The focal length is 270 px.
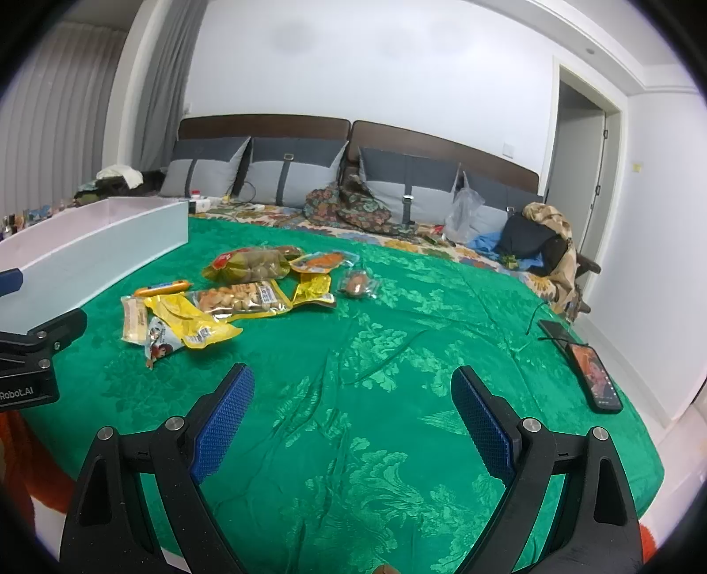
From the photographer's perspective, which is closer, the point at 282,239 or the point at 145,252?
the point at 145,252

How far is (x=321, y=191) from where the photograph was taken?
51.23 inches

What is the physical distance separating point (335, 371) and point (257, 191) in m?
1.376

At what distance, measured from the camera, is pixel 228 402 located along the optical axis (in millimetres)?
85

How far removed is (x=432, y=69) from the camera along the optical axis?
4.166 feet

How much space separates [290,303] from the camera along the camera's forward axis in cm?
35.9

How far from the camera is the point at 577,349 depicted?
350mm

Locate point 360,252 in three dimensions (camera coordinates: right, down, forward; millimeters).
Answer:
(26, -97, 659)

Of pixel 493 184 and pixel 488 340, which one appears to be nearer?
pixel 488 340

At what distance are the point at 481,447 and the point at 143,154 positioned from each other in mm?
2266

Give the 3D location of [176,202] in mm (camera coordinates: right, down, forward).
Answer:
(-380, -197, 486)

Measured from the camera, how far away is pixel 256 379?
248 millimetres

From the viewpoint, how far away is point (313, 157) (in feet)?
4.517

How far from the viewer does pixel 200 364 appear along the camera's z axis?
245 millimetres

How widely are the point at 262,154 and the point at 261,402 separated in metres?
1.535

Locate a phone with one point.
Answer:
(594,375)

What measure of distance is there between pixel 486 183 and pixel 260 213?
4.139 ft

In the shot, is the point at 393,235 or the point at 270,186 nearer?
the point at 393,235
